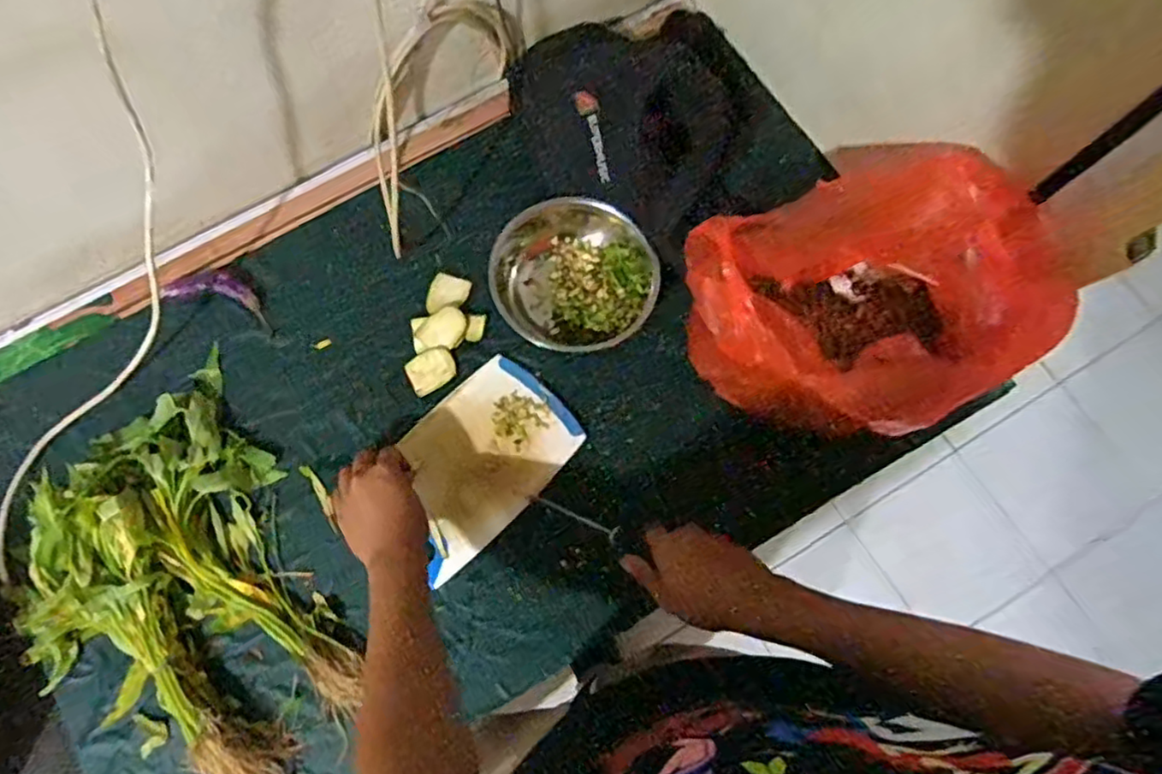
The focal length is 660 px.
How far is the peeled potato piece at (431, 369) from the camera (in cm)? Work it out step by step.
Opposite edges: (408, 381), (454, 358)
True size ≈ 5.9 cm
Apparent size = √((454 − 408)² + (381 − 358)²) = 51 px
Distance from the camera = focal length × true size ÷ apparent size = 660 × 5.9 ÷ 51 = 76.4 cm
